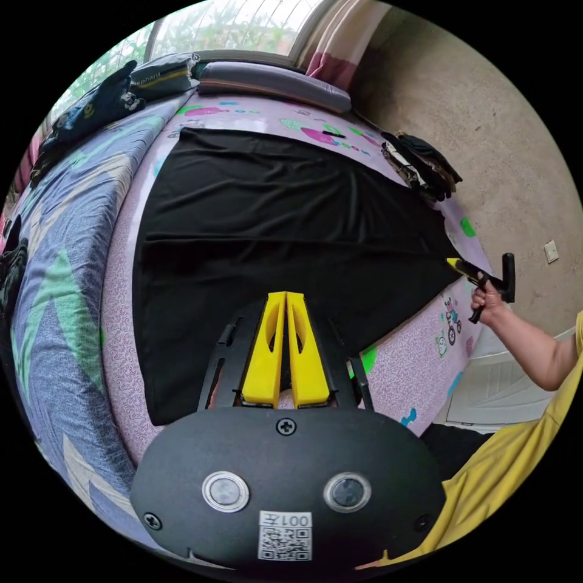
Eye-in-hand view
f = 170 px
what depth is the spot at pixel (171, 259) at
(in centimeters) ~20.7 centimeters
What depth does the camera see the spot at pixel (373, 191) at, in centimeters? ~42.9 centimeters
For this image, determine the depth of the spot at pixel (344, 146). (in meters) ~0.521 meters
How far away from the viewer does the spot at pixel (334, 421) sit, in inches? ~1.8 inches
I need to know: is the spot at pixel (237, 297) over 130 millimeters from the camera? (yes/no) yes
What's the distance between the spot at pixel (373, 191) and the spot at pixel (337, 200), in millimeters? ~181 millimeters
